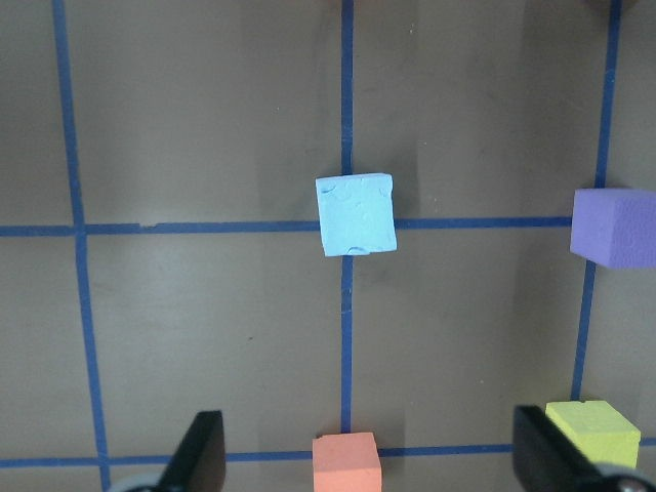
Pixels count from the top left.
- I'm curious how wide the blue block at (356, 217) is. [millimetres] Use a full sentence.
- For the blue block at (356, 217), the width is 58 millimetres.
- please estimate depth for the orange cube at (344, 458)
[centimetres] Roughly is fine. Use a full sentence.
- The distance between the lens and the orange cube at (344, 458) is 45 centimetres.
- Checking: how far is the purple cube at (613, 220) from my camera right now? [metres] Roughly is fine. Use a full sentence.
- The purple cube at (613, 220) appears at a camera distance of 0.39 metres.
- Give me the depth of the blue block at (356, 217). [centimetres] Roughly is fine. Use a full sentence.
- From the viewpoint of this photo, the blue block at (356, 217) is 38 centimetres away.
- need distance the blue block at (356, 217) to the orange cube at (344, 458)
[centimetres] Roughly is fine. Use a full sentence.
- The segment joining the blue block at (356, 217) and the orange cube at (344, 458) has a length of 23 centimetres.
